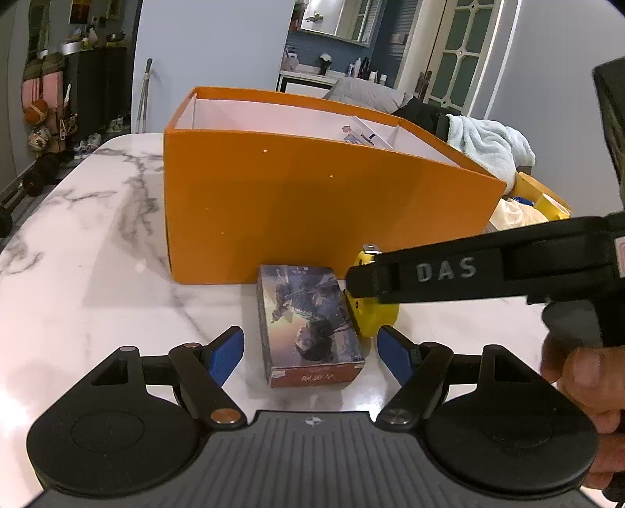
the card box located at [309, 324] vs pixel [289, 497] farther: The card box located at [309, 324].
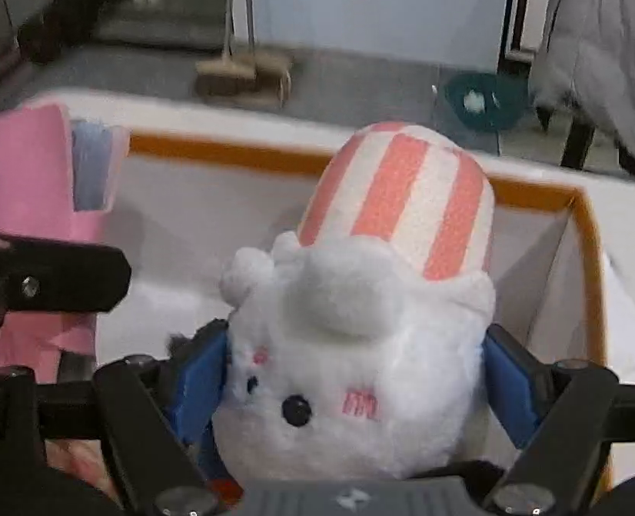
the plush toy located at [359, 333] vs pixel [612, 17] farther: Pixel [612, 17].
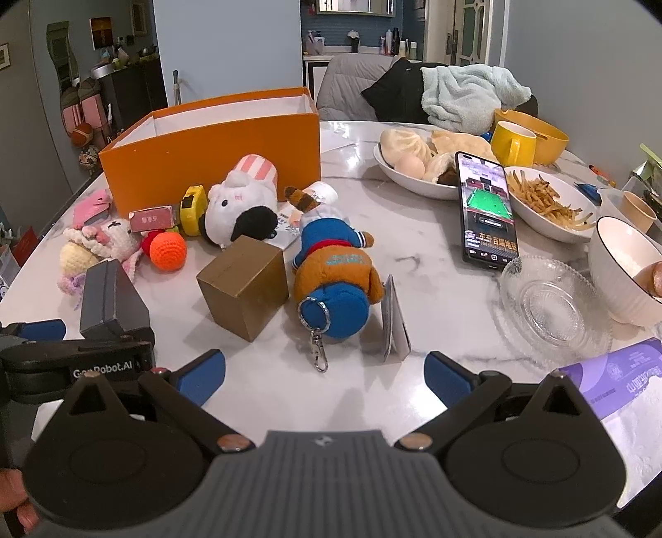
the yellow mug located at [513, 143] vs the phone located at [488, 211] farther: The yellow mug.
